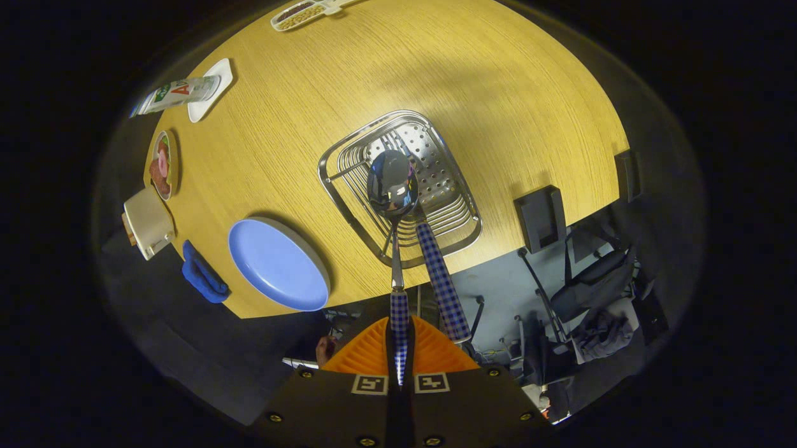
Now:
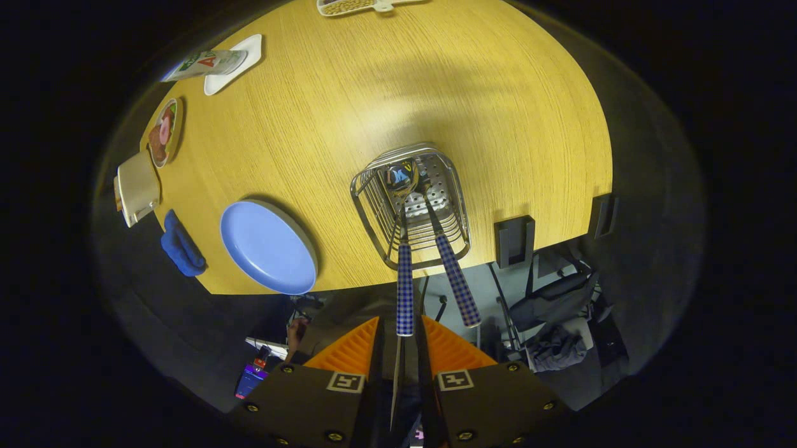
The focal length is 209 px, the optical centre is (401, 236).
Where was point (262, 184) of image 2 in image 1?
[260, 200]
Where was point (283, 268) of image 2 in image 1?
[297, 284]
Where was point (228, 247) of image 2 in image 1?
[241, 269]
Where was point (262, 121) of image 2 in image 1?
[247, 137]
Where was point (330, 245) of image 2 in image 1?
[338, 254]
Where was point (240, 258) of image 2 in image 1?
[255, 279]
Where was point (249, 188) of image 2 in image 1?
[249, 206]
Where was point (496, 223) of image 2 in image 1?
[516, 200]
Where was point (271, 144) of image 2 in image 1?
[259, 157]
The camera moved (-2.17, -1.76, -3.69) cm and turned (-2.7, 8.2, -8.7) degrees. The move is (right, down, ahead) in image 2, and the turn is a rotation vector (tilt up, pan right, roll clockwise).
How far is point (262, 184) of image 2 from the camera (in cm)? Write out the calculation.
Same point in image 1: (260, 200)
Lens distortion: too large to triangulate
Depth by eye ~ 25.9 cm
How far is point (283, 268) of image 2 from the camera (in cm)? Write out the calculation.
Same point in image 1: (297, 284)
Lens distortion: too large to triangulate
Depth by eye ~ 34.5 cm
